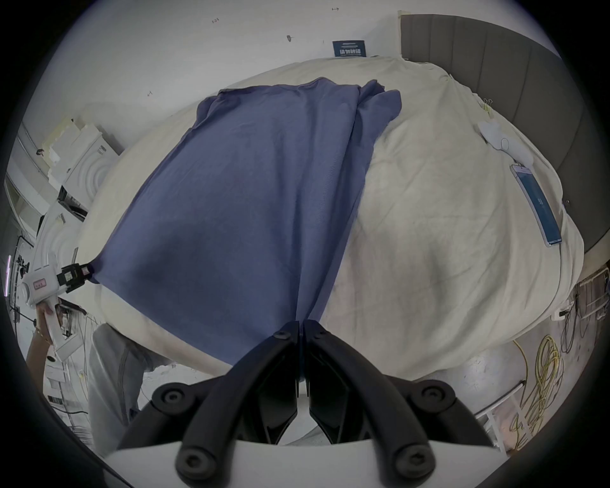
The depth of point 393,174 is 185 mm.
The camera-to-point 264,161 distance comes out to 237 mm.
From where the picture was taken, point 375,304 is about 142 mm away.
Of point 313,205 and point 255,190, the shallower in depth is point 313,205.
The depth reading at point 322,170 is 196 mm.
